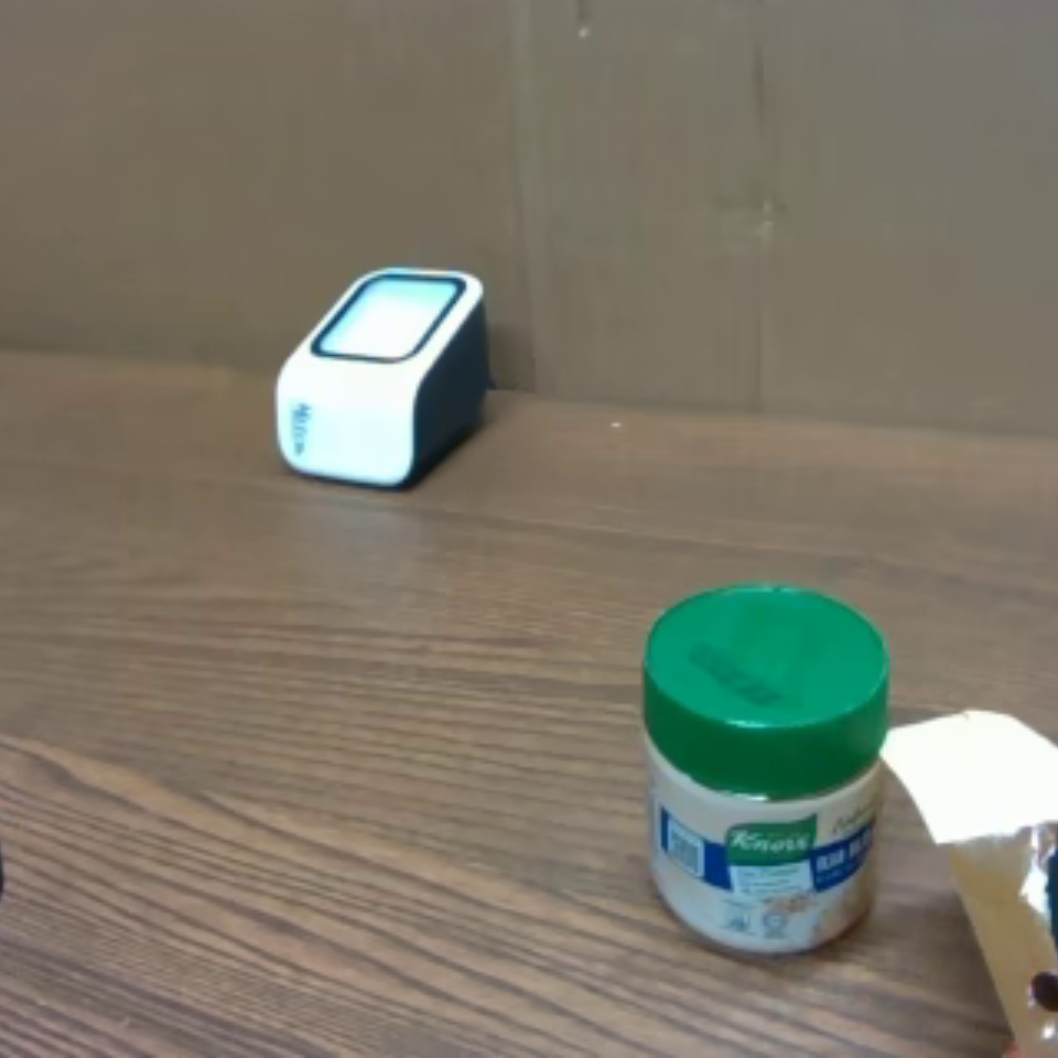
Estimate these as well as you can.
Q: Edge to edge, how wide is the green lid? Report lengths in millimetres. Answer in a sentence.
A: The physical width of the green lid comes out to 60 mm.
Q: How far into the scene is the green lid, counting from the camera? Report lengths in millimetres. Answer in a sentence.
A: The z-distance from the camera to the green lid is 285 mm.
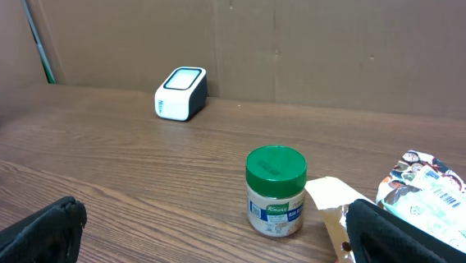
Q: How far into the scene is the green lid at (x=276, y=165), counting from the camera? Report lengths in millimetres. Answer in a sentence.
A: The z-distance from the camera to the green lid at (x=276, y=165) is 284 mm.
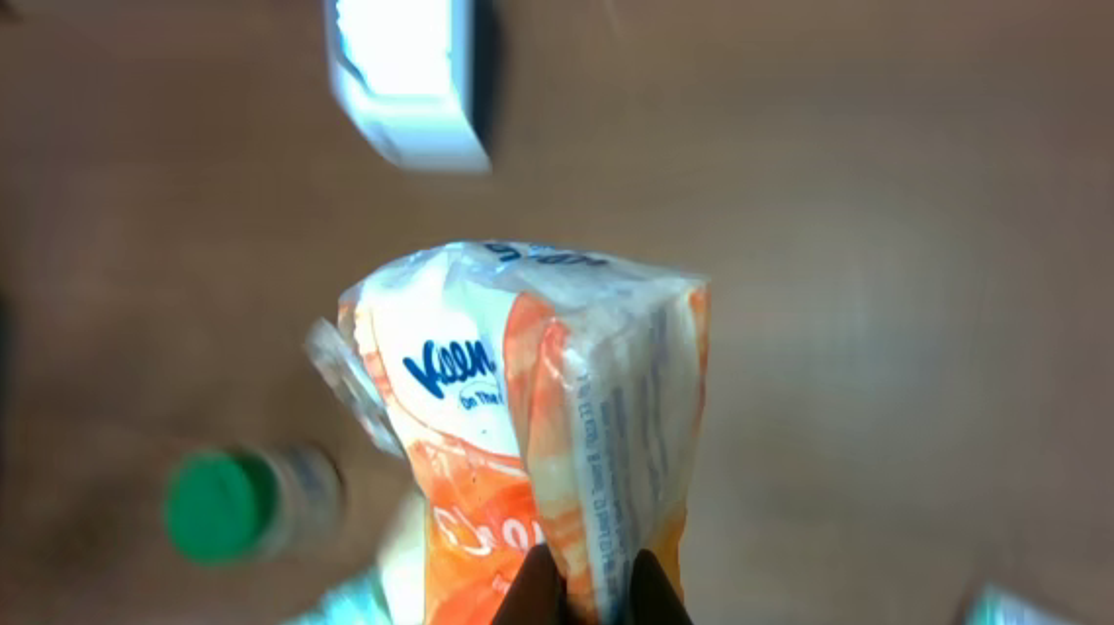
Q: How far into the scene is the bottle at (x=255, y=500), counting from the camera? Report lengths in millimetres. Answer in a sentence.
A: The z-distance from the camera to the bottle at (x=255, y=500) is 373 mm.
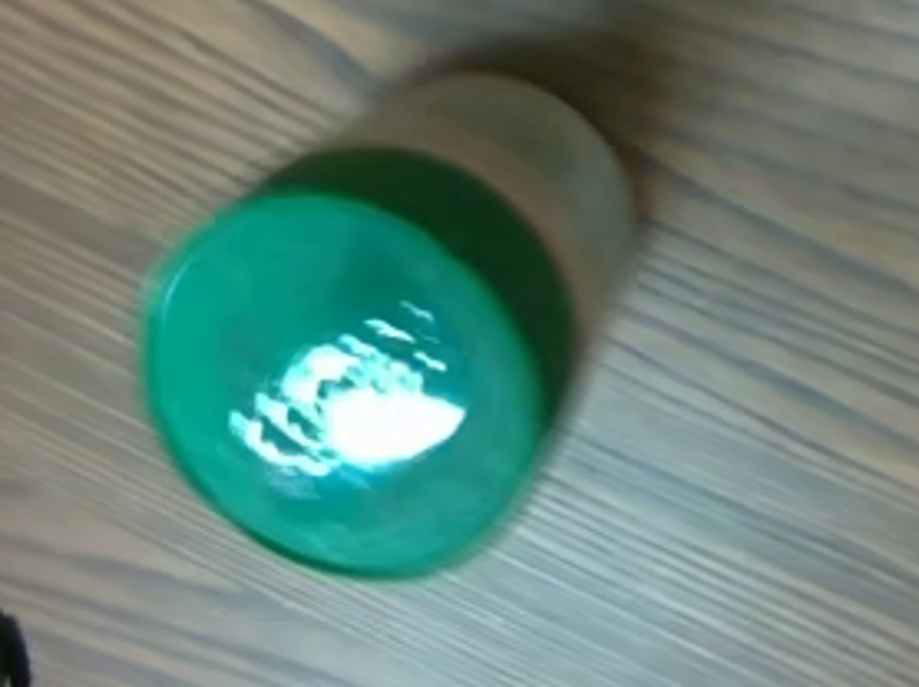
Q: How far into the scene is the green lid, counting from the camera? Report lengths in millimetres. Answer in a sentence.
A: The z-distance from the camera to the green lid is 149 mm.
